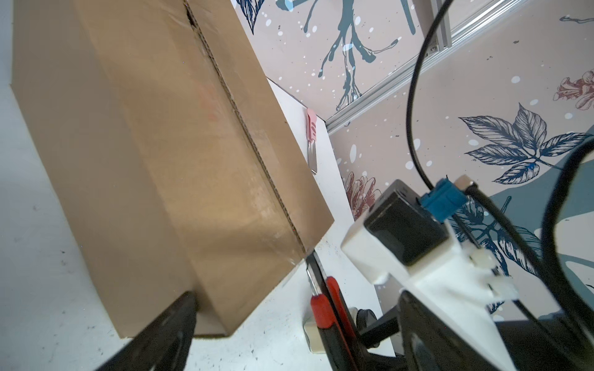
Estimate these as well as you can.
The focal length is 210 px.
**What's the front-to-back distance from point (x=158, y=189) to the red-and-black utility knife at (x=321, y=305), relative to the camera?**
Around 5.0 cm

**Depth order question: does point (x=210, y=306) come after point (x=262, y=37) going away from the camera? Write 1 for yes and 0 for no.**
0

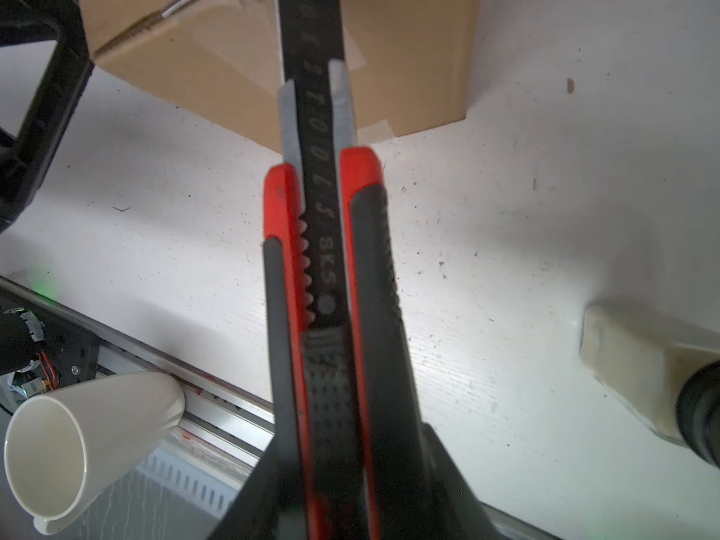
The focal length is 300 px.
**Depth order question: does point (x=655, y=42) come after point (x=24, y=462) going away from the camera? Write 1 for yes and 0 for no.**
0

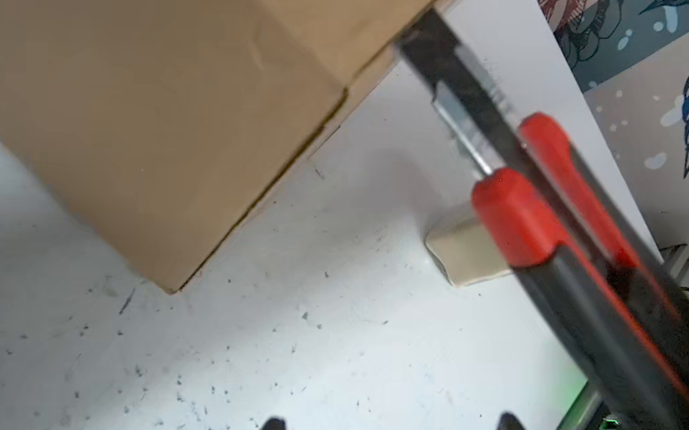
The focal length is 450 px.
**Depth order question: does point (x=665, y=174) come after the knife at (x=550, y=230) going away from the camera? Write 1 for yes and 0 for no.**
1

